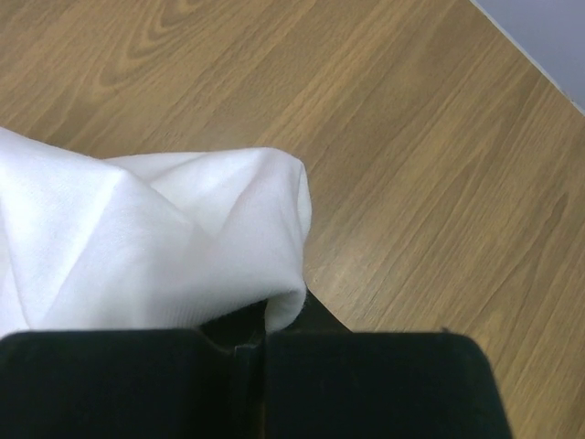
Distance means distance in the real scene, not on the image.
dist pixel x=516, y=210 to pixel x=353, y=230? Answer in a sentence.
From pixel x=516, y=210 to pixel x=353, y=230 it is 12.6 cm.

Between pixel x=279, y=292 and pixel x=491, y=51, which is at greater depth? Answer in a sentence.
For pixel x=279, y=292 versus pixel x=491, y=51, the deeper object is pixel x=491, y=51.

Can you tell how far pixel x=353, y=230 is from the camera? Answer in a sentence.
The z-distance from the camera to pixel x=353, y=230 is 23.0 cm.

